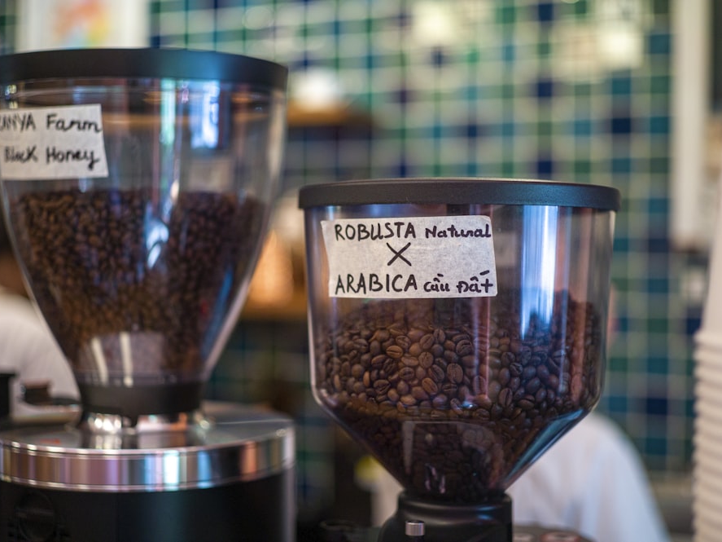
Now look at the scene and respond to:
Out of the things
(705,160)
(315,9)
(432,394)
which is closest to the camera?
(432,394)

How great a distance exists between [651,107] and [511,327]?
254 centimetres

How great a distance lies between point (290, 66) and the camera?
3.43 m

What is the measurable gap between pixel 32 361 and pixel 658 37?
206cm

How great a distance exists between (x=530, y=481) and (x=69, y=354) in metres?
1.45

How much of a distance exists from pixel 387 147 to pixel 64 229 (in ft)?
8.50

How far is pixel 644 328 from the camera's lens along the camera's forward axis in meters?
2.96

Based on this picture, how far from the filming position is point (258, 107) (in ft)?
2.61

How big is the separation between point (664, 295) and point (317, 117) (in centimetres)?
125

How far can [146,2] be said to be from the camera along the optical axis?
3613 mm

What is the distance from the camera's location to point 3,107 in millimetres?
749

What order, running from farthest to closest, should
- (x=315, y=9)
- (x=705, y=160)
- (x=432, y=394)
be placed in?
(x=315, y=9)
(x=705, y=160)
(x=432, y=394)

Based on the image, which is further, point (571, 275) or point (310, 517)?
point (310, 517)

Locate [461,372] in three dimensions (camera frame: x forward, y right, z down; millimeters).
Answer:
(592, 63, 64)

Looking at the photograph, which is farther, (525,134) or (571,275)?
(525,134)

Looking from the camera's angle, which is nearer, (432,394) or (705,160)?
(432,394)

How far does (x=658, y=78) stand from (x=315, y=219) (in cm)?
253

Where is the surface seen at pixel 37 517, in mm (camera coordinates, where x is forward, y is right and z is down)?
(708, -243, 185)

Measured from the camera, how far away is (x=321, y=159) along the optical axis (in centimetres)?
341

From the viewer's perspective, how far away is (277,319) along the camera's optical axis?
3477 mm

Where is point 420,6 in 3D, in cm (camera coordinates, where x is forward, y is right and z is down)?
(321, 20, -90)

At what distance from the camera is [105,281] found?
74cm

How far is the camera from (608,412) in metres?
3.02
